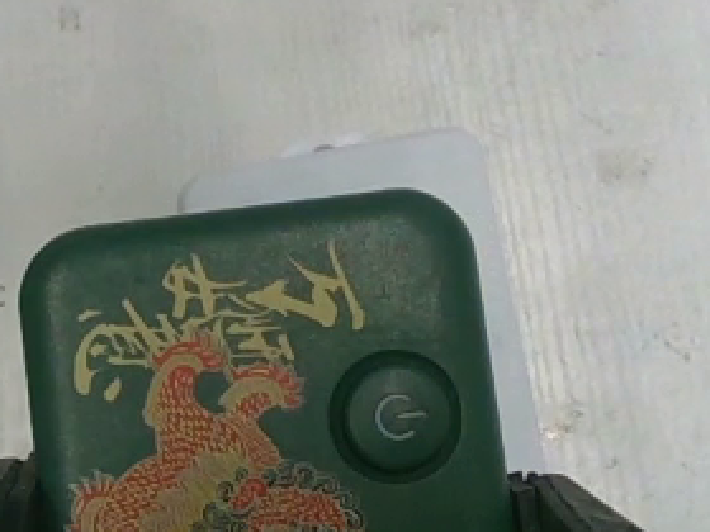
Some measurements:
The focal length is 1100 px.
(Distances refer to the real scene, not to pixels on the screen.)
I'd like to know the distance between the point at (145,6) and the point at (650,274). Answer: 16.3 centimetres
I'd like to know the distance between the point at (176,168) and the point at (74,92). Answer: 3.8 centimetres
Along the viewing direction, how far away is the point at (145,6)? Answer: 32.6 centimetres
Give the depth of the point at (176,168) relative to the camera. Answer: 31.4 centimetres
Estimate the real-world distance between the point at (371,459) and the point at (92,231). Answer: 4.4 centimetres
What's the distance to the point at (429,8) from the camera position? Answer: 32.3 centimetres
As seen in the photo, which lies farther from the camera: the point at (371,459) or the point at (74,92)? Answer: the point at (74,92)
